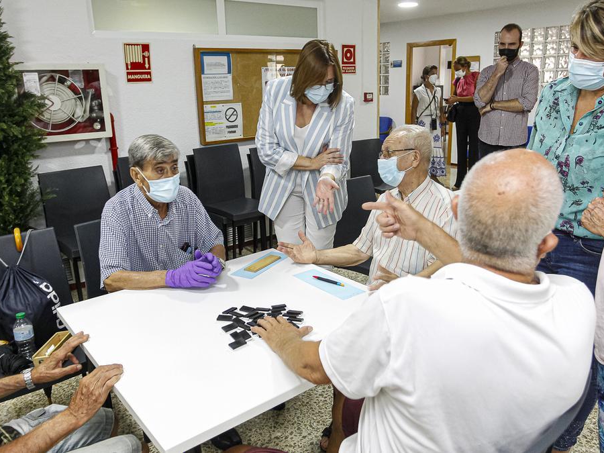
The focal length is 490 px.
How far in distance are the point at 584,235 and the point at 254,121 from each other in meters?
3.48

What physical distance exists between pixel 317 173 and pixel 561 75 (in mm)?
5991

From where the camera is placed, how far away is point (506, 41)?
428 cm

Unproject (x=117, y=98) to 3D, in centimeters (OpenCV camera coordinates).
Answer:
(-144, -100, 389)

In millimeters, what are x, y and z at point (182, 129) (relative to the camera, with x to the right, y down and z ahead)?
(-1025, -834, 4256)

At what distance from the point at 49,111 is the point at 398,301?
3.43m

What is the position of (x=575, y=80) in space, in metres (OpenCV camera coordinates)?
(0.87, -0.46, 1.56)

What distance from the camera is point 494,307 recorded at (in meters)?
0.87

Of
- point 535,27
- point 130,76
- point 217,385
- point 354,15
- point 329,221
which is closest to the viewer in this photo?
point 217,385

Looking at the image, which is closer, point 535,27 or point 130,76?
point 130,76

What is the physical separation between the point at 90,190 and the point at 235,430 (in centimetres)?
218

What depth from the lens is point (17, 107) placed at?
10.4 feet

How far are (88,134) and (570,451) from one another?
356 cm

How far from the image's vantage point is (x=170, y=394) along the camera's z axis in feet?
4.11

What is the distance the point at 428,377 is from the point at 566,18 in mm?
7642

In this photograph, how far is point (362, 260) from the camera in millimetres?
2230

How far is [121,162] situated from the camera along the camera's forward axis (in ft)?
12.2

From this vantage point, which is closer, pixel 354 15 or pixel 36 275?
pixel 36 275

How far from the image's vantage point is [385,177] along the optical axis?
2043 mm

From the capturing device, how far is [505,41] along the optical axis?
4.28m

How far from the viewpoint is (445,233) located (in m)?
1.59

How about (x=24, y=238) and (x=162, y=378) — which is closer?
(x=162, y=378)

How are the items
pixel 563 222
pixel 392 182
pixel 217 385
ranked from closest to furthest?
pixel 217 385 < pixel 563 222 < pixel 392 182
